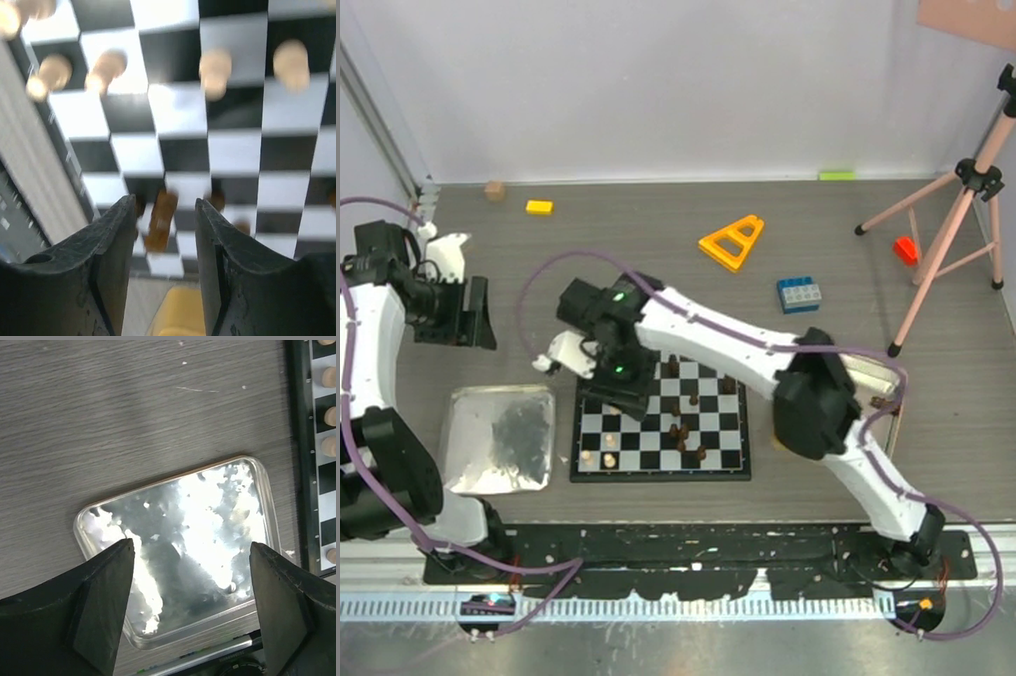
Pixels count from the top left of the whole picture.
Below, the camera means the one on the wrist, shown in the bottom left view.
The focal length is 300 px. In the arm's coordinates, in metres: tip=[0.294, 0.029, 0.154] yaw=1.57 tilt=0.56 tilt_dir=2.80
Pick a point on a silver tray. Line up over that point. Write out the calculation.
Silver tray: at (82, 523)
Where the gripper would land: (160, 477)
Gap right in the image ≈ -0.072 m
Gap up in the image ≈ -0.040 m
Image right, in the arm's axes = (cos(yaw), sin(yaw)) = (cos(1.57), sin(1.57)) = (0.001, 1.000)
Image up, in the arm's axes = (-sin(yaw), cos(yaw)) = (-1.000, 0.001)
Move = gap right × image right + gap up × image up = -0.072 × (0.001, 1.000) + (-0.040) × (-1.000, 0.001) = (0.040, -0.072) m
Goal = tip + move = (0.294, 0.029) + (0.040, -0.072) = (0.334, -0.043) m
Length of the move = √(0.040² + (-0.072)²) = 0.082 m
Lined up already (within 0.02 m)? 0.082 ≥ 0.02, so no
